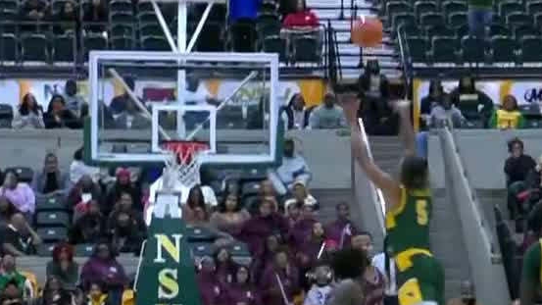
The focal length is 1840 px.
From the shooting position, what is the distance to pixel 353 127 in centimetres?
1284

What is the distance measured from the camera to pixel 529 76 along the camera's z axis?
31940 mm

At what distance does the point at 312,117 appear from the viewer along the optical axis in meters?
29.2

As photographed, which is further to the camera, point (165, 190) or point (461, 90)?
point (461, 90)

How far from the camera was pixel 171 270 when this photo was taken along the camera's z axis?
20.2 metres

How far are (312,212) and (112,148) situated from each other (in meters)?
5.93

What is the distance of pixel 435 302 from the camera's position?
1302 centimetres

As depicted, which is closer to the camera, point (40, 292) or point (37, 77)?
point (40, 292)

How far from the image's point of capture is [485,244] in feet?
83.9

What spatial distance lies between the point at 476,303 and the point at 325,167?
5027mm

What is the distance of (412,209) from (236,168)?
863 cm

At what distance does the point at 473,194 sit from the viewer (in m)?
27.0

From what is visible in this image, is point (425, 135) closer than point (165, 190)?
No

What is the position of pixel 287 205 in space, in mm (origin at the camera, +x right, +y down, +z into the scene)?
(235, 746, 25848)

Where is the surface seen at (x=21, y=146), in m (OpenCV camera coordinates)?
(-3.86, -0.09, 28.43)

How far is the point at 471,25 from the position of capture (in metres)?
33.1

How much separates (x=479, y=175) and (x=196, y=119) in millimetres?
9045

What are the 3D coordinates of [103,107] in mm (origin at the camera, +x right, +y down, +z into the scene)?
(-1841, -494, 20201)

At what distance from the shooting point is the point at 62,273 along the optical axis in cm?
2347

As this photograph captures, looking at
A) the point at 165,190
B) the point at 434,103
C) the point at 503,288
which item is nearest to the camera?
the point at 165,190

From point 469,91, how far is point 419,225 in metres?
17.4

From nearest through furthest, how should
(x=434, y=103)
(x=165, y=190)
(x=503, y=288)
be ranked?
(x=165, y=190) < (x=503, y=288) < (x=434, y=103)

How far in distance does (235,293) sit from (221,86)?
3.95 m
